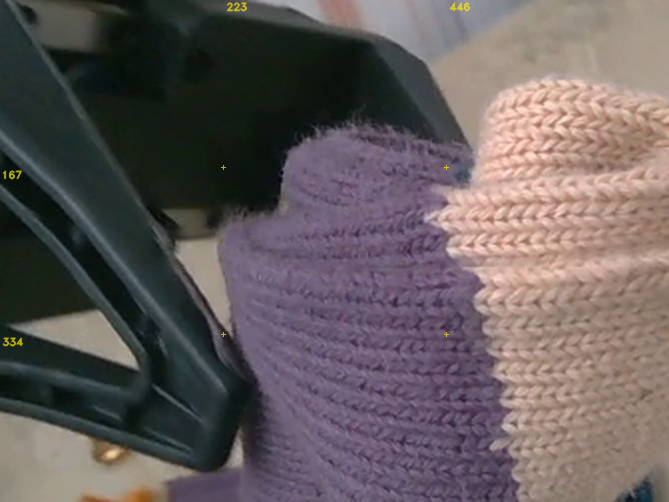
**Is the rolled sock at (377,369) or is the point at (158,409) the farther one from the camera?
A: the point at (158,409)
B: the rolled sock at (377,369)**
A

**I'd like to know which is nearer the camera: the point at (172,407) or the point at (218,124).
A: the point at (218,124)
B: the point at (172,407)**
B

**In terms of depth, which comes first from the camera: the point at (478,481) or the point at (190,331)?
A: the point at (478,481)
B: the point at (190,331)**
A

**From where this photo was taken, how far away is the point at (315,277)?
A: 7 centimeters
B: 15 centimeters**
A

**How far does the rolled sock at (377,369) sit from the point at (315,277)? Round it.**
1 centimeter

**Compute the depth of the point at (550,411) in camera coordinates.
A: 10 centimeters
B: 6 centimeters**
B

